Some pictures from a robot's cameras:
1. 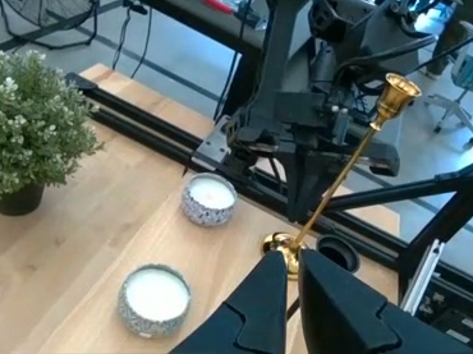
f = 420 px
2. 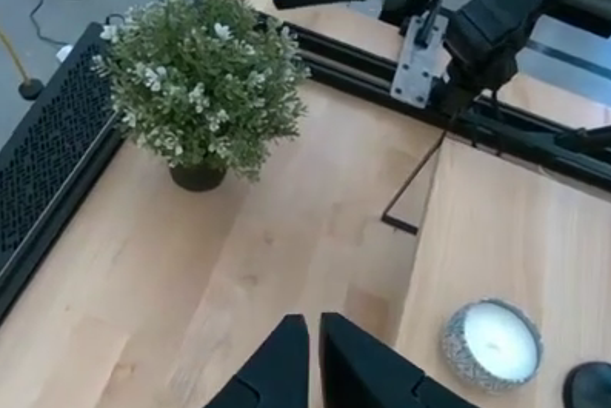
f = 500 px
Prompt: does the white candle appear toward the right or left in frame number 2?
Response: Right

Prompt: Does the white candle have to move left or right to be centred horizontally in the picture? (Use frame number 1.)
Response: Right

